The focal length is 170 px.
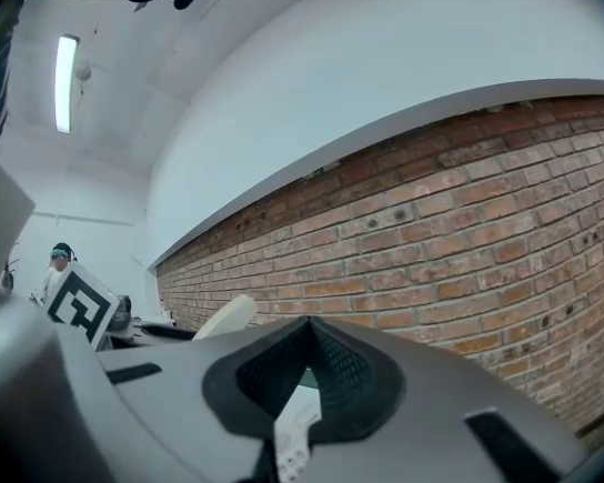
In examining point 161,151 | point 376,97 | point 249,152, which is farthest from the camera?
point 161,151

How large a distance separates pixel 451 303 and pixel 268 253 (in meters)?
0.682

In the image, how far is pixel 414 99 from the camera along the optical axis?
289 millimetres

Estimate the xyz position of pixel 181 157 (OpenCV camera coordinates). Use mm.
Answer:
(-1106, -758, 1247)

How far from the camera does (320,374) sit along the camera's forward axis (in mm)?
91

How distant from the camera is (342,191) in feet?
1.796

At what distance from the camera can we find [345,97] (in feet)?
1.297

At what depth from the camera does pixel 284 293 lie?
66.7cm

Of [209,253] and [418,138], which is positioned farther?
[209,253]

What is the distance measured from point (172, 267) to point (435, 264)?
7.052 feet

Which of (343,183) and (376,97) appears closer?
(376,97)

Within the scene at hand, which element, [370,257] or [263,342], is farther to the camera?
[370,257]

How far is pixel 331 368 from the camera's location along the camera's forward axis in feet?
0.267

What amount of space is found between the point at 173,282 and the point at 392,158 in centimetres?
212.1

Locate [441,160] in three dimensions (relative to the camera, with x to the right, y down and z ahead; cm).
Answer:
(40.6, -23.5, 37.1)

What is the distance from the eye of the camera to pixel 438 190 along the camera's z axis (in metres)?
0.381

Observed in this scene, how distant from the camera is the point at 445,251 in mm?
368

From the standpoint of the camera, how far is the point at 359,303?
19.61 inches

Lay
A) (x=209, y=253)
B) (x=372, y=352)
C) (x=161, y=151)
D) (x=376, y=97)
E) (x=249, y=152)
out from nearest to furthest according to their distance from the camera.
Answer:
1. (x=372, y=352)
2. (x=376, y=97)
3. (x=249, y=152)
4. (x=209, y=253)
5. (x=161, y=151)

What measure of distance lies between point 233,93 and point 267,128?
615 millimetres

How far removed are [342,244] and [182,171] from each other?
4.585ft

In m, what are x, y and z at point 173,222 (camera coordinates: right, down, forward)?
(-1.044, -0.145, 1.179)

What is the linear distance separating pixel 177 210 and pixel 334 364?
1487 millimetres
